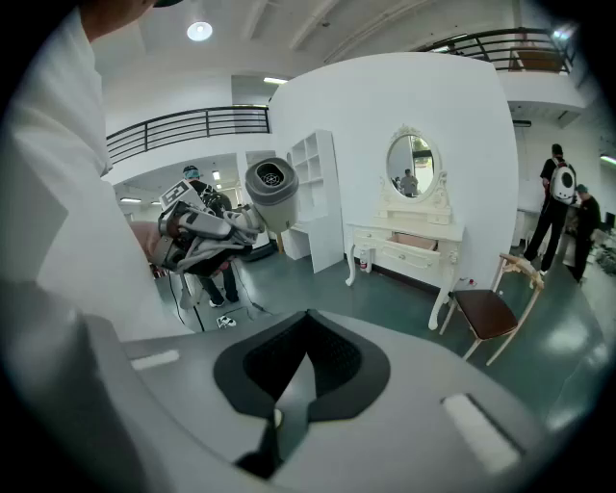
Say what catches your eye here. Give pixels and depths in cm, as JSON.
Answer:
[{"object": "hair dryer", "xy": [272, 192], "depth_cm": 16.4}, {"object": "drawer", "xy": [419, 241], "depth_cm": 87.2}]

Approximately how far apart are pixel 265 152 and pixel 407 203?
3789 millimetres

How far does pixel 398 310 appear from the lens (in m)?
1.165

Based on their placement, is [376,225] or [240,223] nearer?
[240,223]

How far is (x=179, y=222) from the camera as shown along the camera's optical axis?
18.6cm

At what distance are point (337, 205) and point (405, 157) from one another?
1.092m

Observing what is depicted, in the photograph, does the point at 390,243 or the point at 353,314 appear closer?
the point at 390,243

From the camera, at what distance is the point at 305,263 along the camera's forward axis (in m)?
2.422

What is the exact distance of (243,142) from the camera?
3.079 meters

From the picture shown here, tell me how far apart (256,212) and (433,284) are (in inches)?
69.22

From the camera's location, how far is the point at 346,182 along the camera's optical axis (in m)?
1.843

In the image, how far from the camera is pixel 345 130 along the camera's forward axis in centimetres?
156.2

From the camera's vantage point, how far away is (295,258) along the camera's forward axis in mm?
2634

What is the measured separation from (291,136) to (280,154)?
0.717 metres

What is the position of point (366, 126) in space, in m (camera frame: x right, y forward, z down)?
(0.642, 1.312, -1.314)

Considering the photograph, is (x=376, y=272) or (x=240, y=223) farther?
(x=376, y=272)

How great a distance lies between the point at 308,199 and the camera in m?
2.550

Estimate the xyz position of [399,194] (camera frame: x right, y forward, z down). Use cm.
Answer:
(89.0, 125.3, -47.8)
